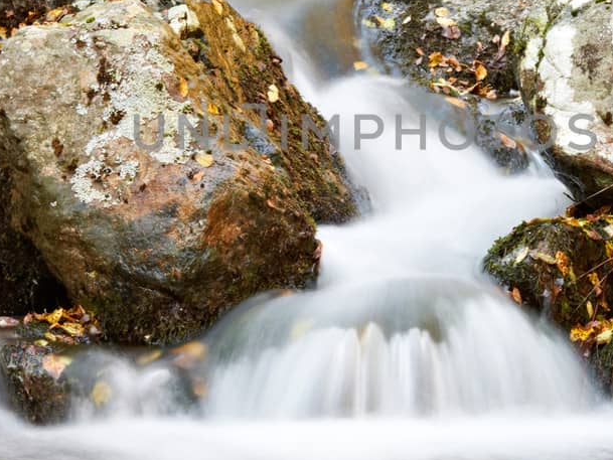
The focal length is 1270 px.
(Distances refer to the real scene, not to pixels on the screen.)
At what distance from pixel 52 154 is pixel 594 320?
9.12ft

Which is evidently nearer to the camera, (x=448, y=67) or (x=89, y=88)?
(x=89, y=88)

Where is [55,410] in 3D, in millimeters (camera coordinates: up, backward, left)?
(-806, -5889, 1127)

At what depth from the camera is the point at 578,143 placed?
21.6ft

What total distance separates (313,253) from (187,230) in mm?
775

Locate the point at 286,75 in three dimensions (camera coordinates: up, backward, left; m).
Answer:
(0.98, -8.06, 0.13)

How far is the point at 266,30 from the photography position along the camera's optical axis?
870 centimetres

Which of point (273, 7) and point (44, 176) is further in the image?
point (273, 7)

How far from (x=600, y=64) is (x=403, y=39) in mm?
2367

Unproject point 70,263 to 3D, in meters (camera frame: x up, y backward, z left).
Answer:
(-0.15, -6.22, 1.13)

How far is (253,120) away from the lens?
6888mm

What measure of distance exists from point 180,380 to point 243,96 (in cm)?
177

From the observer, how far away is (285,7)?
29.3 feet

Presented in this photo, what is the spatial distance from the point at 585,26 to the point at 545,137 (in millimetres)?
626

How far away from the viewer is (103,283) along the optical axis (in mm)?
6170

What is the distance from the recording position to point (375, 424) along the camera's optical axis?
5.88m

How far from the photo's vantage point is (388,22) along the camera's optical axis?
878 cm

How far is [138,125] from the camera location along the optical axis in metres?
6.23

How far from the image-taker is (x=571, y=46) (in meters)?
6.65

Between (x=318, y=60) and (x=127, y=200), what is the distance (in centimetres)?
277

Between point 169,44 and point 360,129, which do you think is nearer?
point 169,44
